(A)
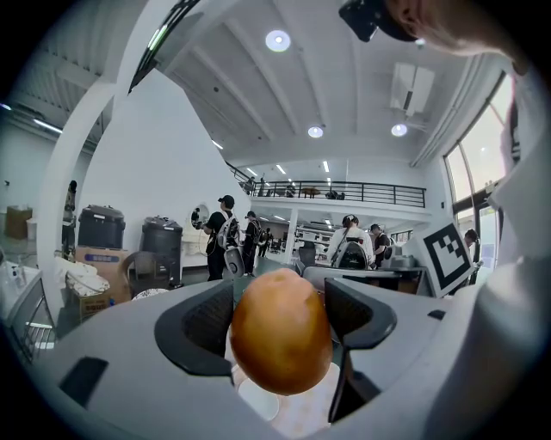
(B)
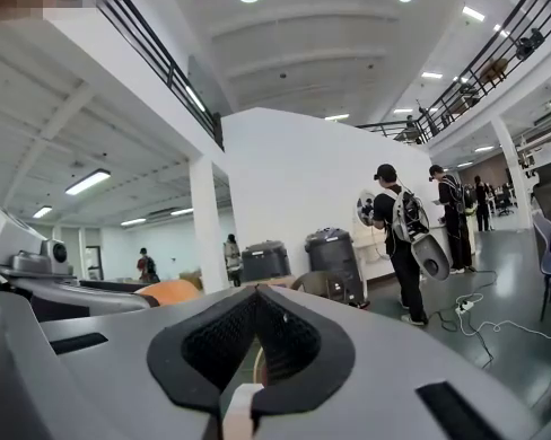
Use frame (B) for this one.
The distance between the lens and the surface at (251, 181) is 271 centimeters.
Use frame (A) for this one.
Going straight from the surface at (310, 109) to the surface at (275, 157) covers 284 centimeters.
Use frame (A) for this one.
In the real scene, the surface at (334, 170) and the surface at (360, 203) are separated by 260 centimeters, point to point.
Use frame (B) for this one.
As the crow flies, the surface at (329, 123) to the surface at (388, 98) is 476 centimeters.
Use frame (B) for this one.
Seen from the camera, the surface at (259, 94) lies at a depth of 467 centimeters.
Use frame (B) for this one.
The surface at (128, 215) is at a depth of 419 centimeters.
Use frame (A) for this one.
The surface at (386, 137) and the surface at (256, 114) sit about 544 centimeters from each other.
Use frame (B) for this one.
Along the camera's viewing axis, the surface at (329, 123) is 271 centimeters out.
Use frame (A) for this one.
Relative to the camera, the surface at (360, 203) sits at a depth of 414 centimeters.
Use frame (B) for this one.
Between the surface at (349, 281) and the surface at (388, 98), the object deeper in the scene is the surface at (388, 98).
